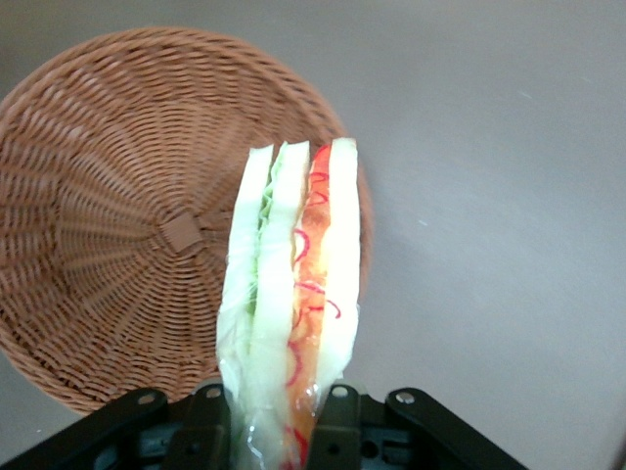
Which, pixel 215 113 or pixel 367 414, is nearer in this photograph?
pixel 367 414

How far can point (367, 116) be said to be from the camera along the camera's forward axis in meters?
0.322

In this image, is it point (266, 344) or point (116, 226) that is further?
point (116, 226)

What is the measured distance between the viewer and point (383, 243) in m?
0.329

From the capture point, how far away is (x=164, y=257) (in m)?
0.310

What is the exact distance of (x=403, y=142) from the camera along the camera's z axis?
12.77 inches

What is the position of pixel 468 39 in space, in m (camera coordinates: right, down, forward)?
(0.130, -0.170, 0.321)

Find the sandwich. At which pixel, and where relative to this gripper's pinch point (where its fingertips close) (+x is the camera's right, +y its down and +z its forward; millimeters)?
[290, 293], offset (3, -34, -34)

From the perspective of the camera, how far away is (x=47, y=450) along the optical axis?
0.298 ft

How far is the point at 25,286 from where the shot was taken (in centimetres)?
29.0

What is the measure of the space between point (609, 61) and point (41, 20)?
47.9 cm

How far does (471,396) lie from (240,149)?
295mm

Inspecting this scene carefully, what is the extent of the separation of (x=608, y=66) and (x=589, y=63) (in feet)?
0.056

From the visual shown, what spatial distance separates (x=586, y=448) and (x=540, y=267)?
0.567 ft

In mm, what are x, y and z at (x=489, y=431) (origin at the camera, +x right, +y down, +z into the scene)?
(158, 173, 342)

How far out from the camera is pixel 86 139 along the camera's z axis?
305mm

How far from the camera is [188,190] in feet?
1.002

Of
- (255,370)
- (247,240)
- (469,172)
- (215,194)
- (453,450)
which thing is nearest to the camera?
(453,450)
